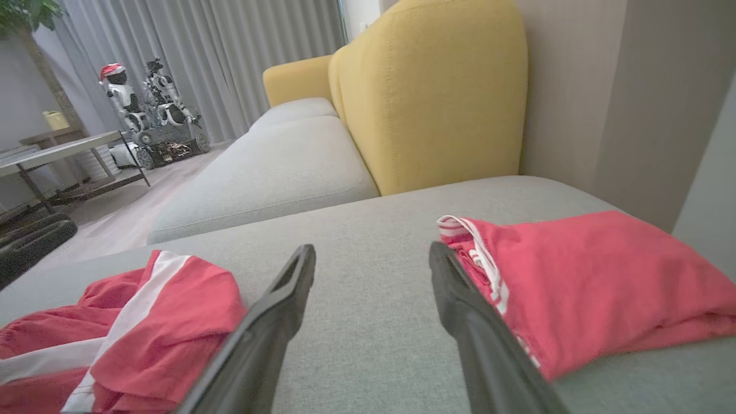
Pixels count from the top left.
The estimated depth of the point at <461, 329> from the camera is 8.1 cm.
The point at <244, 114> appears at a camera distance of 343.3 cm.
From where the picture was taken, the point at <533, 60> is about 53.5 cm away.
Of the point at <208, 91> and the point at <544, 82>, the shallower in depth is the point at <544, 82>.
